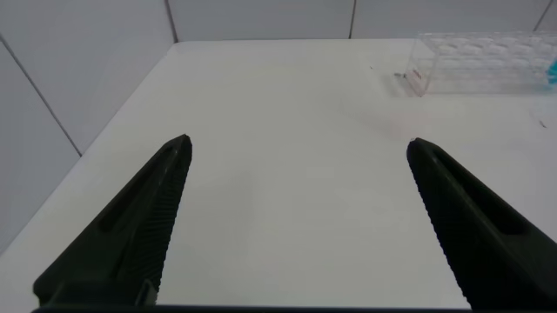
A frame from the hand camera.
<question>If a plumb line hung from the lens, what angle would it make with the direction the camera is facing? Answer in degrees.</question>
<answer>47</answer>
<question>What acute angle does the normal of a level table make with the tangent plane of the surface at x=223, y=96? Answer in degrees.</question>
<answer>90</answer>
